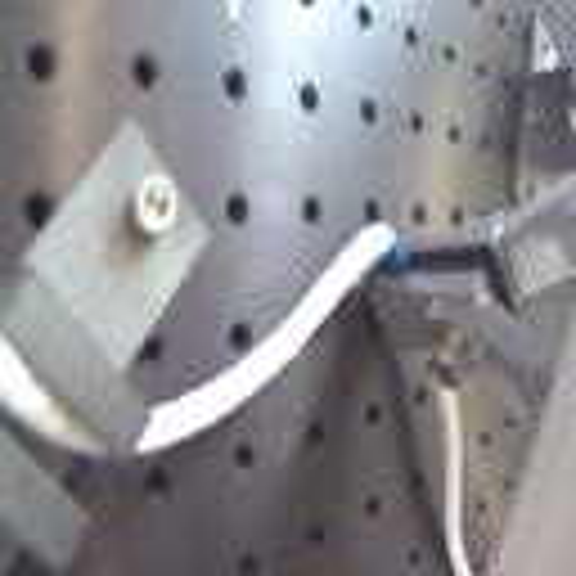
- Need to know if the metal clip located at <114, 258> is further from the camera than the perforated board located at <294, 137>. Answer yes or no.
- No.
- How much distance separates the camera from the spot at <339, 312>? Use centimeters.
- That's 13.8 cm.
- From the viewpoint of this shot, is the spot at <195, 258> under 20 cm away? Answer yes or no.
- Yes.
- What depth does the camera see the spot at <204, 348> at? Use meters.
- It's about 0.112 m away.
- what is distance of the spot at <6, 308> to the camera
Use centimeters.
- About 6.1 cm from the camera.
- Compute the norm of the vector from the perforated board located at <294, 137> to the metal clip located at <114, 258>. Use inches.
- I get 2.2 in.
